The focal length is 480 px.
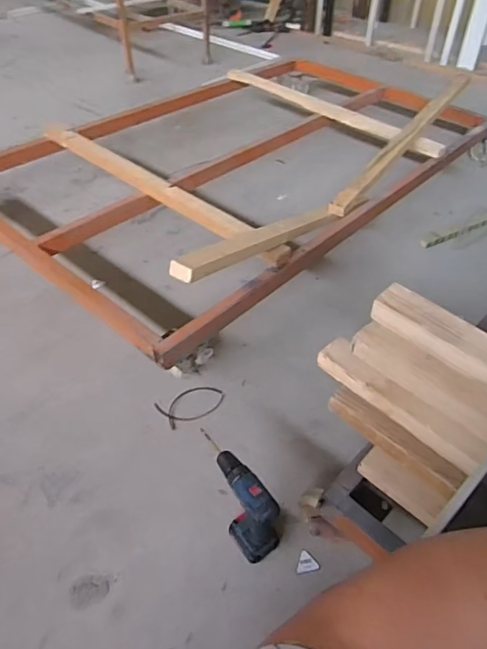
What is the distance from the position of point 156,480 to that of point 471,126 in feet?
6.970

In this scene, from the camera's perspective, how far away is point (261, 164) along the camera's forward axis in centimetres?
213.9

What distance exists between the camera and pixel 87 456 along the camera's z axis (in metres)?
1.158

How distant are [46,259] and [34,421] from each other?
441 mm

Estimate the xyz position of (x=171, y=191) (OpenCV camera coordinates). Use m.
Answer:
(-0.234, -0.436, 1.617)

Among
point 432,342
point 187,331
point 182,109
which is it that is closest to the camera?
point 432,342

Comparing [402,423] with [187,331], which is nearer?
[402,423]

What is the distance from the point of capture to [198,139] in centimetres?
244.4

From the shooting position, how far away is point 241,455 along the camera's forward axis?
1153 mm

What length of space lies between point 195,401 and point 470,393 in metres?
0.757

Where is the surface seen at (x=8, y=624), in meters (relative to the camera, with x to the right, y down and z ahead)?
(-0.429, 0.552, 0.903)

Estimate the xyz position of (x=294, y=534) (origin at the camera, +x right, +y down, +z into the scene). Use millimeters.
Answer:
(108, 440, 998)

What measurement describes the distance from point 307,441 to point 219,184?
1309mm

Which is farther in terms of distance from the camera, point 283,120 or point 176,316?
point 283,120

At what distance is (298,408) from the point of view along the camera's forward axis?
1246 mm

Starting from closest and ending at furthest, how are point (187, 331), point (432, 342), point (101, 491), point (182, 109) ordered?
point (432, 342) < point (101, 491) < point (187, 331) < point (182, 109)

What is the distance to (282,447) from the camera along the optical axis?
1171mm

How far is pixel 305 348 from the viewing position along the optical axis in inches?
53.53

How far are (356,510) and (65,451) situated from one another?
71.5cm

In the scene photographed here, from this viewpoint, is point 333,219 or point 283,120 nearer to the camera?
point 333,219

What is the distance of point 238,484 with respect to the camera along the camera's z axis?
0.859 m

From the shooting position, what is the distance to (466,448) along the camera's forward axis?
685 mm

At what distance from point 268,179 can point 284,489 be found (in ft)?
4.718
